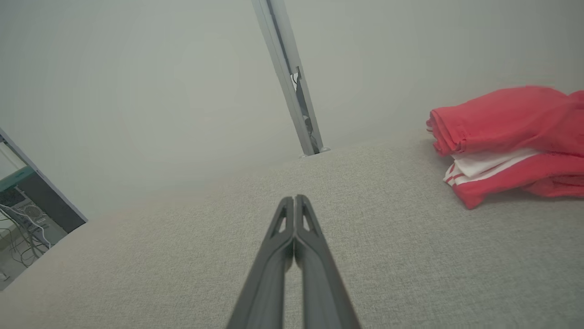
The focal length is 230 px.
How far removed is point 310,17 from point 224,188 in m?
0.49

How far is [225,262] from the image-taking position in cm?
26.0

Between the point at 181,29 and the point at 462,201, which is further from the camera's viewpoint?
the point at 181,29

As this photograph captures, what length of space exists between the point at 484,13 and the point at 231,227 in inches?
30.11

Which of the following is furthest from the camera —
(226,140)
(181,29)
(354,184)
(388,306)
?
(226,140)

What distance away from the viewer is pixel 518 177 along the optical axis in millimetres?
198

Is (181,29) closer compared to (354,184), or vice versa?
(354,184)

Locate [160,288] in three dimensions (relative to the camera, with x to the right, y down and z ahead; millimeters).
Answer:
(-154, 124, 259)

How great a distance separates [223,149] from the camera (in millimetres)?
759

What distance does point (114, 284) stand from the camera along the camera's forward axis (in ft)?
0.96

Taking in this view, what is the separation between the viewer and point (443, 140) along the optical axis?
27.2 cm

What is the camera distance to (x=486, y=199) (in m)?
0.22

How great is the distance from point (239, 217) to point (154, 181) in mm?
670

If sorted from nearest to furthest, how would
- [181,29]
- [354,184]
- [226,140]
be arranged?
[354,184] → [181,29] → [226,140]

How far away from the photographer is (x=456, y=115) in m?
0.26

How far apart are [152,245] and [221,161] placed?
47.2 cm

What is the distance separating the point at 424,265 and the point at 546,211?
0.12 metres

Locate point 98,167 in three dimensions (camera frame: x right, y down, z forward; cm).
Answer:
(-71.0, -5.5, 80.6)

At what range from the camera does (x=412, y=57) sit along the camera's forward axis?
60.0cm

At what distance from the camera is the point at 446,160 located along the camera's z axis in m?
0.29

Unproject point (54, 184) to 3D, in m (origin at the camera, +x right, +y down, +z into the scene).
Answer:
(-0.935, 0.010, 0.848)

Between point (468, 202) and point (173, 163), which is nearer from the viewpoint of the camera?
point (468, 202)

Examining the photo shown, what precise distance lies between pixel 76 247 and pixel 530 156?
28.69 inches
